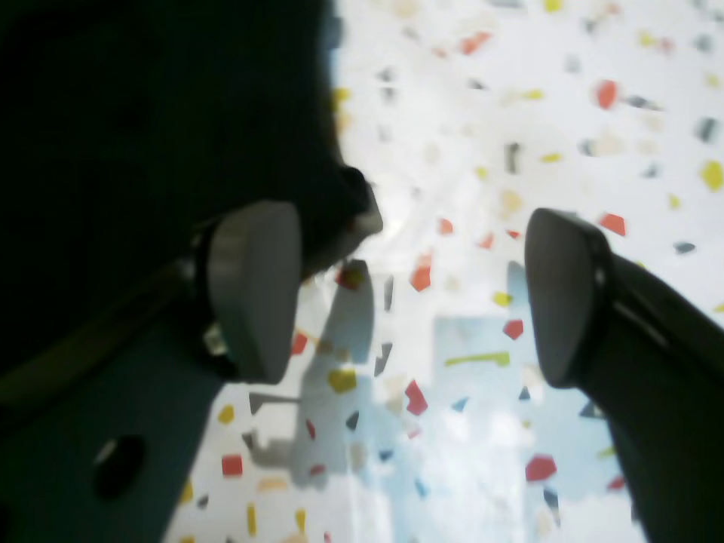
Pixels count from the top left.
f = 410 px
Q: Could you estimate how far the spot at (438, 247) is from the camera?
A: Estimated at 19.2 cm.
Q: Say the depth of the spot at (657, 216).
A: Approximately 18.0 cm.
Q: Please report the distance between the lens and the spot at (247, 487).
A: Around 20.1 cm.
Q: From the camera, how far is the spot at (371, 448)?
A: Looks like 19.3 cm.
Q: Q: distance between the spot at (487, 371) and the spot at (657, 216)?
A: About 10.8 cm, straight-line.
